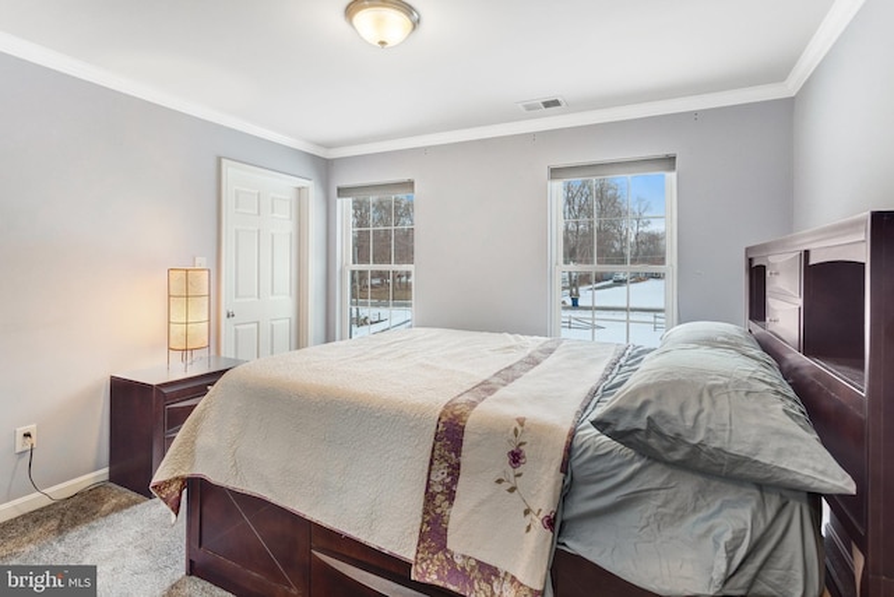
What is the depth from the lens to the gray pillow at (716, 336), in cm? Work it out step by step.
Edges: (661, 338), (756, 341)
Real size across the view ≈ 36.8 cm
Size in the image = sqrt((756 - 661)^2 + (341 - 338)^2) = 95 px
Focal length ≈ 450 px
Distance = focal length * real size / size in the image = 450 * 36.8 / 95 = 174.3 cm
